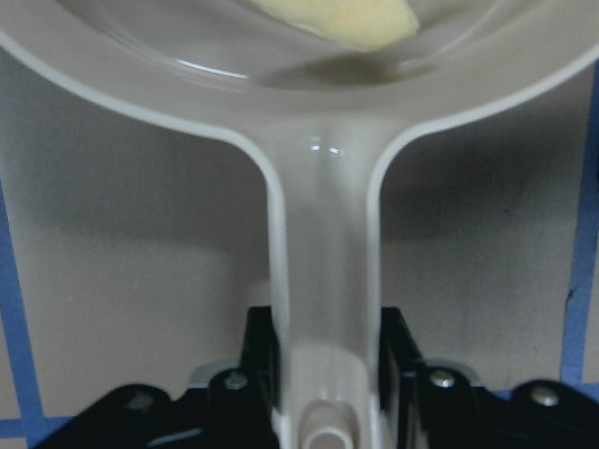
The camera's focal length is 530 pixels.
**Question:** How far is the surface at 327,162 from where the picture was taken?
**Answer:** It's about 15.1 centimetres away.

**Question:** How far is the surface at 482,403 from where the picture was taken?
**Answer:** It's about 10.4 centimetres away.

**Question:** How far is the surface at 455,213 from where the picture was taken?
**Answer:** It's about 21.7 centimetres away.

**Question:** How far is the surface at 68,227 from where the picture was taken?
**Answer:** It's about 20.8 centimetres away.

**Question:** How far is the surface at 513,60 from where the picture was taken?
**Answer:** It's about 17.0 centimetres away.

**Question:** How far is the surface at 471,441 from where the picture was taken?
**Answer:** It's about 8.4 centimetres away.

